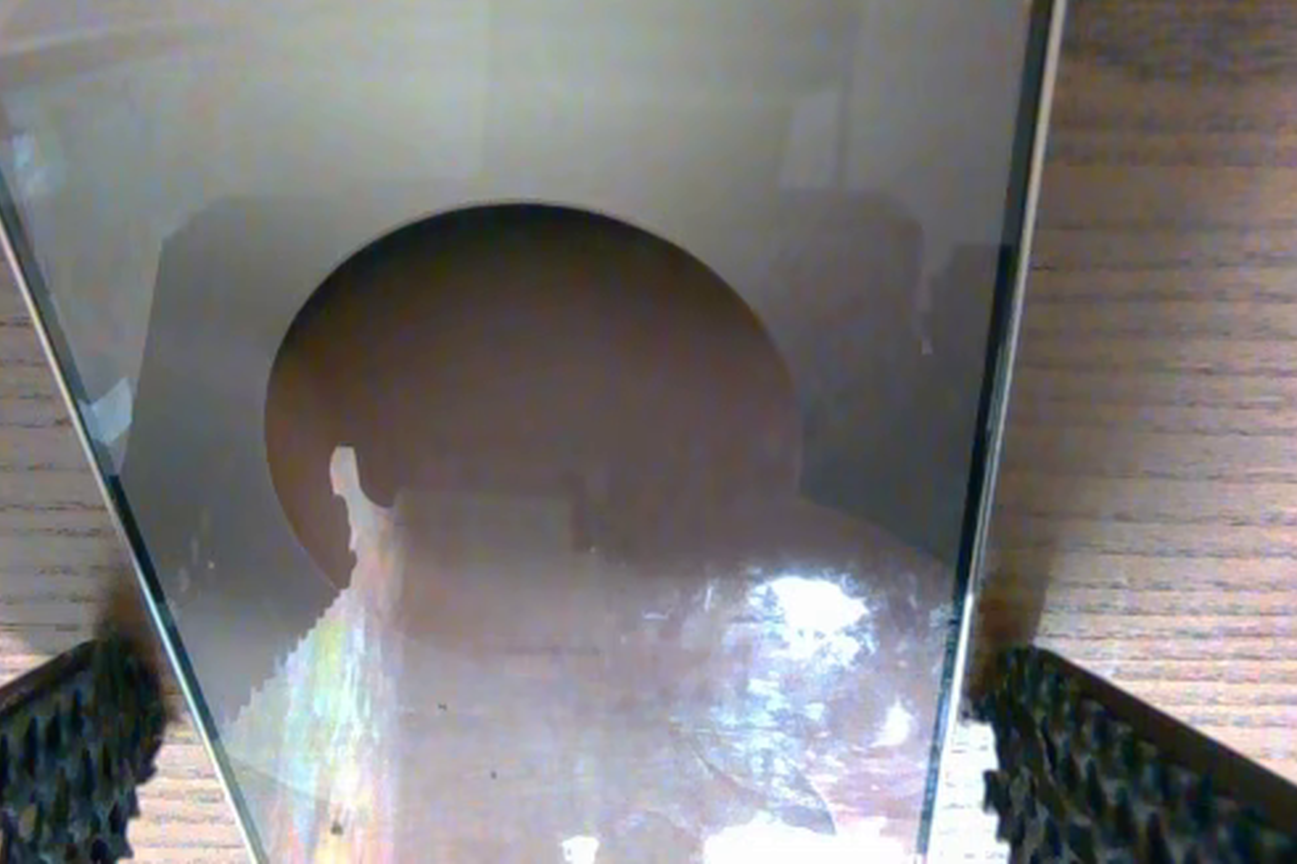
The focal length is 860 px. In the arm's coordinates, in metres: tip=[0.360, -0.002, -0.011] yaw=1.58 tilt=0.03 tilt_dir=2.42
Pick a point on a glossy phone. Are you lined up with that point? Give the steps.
Glossy phone: pixel (585, 442)
Spot straight below the gripper: (580, 693)
Error right in the picture ≈ -0.001 m
Error up in the picture ≈ 0.035 m
Picture right, in the arm's axes = (cos(yaw), sin(yaw)) = (cos(1.58), sin(1.58)) = (-0.009, 1.000)
Picture up, in the arm's axes = (-sin(yaw), cos(yaw)) = (-1.000, -0.009)
Move = error right × picture right + error up × picture up = -0.001 × (-0.009, 1.000) + 0.035 × (-1.000, -0.009) = (-0.035, -0.001) m
New position = tip + move = (0.360, -0.002) + (-0.035, -0.001) = (0.325, -0.003) m
Distance to move = √((-0.035)² + (-0.001)²) = 0.035 m
Lined up (within 0.02 m)? 0.035 ≥ 0.02, so no
